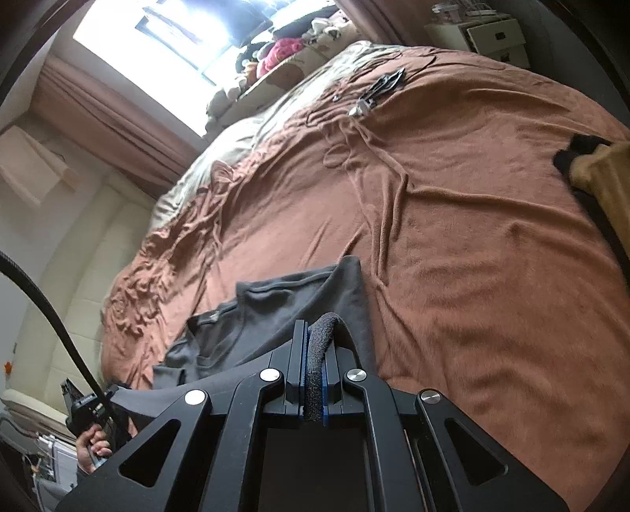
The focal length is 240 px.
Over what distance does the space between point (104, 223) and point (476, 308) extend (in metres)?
1.824

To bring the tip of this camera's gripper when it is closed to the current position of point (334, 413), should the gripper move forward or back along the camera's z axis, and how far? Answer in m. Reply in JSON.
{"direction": "back", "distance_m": 0.059}

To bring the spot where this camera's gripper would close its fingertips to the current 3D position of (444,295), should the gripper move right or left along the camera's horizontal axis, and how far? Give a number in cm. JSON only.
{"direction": "right", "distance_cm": 9.4}

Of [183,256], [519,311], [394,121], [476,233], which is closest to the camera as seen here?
[519,311]

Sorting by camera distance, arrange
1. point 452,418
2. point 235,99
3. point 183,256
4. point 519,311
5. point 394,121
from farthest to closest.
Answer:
point 235,99 → point 183,256 → point 394,121 → point 519,311 → point 452,418

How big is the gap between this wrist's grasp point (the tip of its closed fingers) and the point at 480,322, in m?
0.108

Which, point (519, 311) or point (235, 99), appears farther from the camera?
point (235, 99)

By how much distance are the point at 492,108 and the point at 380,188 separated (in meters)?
0.186

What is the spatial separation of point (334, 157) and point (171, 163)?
150.3cm

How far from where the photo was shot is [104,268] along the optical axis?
1104 mm

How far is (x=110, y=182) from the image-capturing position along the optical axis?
4.171ft

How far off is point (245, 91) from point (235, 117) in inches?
6.60

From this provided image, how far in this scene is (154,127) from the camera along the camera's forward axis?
1.200 m

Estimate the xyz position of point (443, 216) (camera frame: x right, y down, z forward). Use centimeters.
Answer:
(11.6, -4.5, 20.0)

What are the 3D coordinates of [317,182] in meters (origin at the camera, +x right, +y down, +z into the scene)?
(0.007, -0.131, 0.380)

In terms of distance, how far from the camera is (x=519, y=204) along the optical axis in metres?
0.146

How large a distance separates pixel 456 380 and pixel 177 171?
179.1 centimetres

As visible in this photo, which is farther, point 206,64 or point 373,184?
point 206,64

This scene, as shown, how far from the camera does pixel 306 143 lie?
1.402ft

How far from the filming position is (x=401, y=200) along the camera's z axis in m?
0.244

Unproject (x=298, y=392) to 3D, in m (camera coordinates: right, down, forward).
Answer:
(-0.005, 0.042, 0.077)

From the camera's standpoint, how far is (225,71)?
4.820 feet

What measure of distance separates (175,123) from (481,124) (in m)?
1.672

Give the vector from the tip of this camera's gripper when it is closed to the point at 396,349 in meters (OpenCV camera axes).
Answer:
(0.060, 0.024, 0.041)

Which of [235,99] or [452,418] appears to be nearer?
[452,418]

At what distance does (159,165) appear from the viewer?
1357 mm

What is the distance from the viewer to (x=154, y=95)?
1097mm
